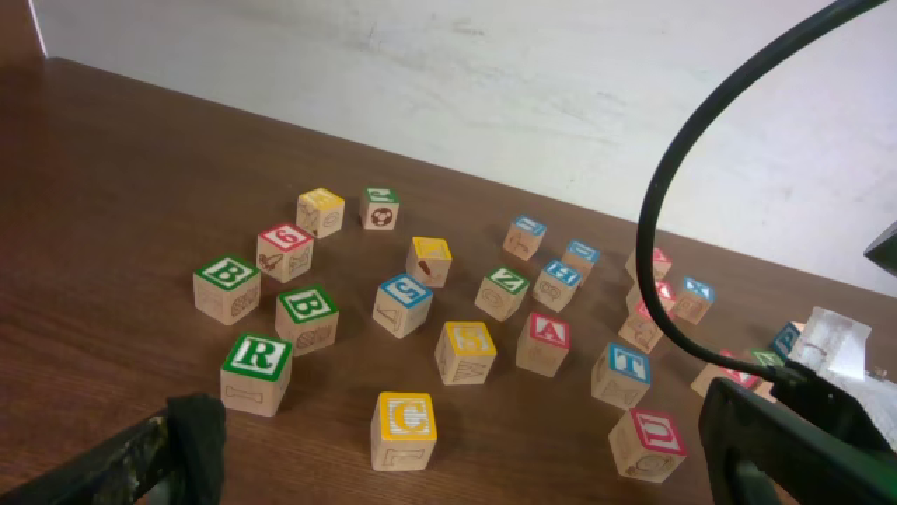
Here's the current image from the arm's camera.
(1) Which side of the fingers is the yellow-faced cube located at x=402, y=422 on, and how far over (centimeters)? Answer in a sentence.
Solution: Laterally, the yellow-faced cube located at x=402, y=422 lies away from the gripper tips by 2.4 centimeters left.
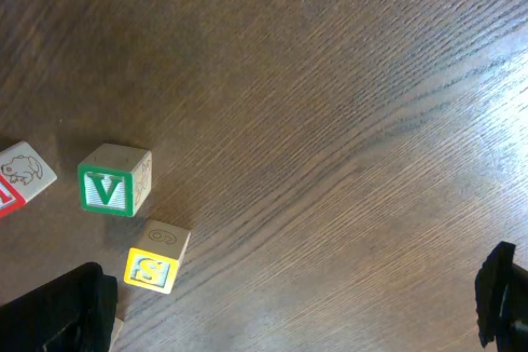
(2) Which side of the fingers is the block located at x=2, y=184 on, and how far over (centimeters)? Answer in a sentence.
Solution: Laterally, the block located at x=2, y=184 lies away from the gripper tips by 15.4 centimeters left.
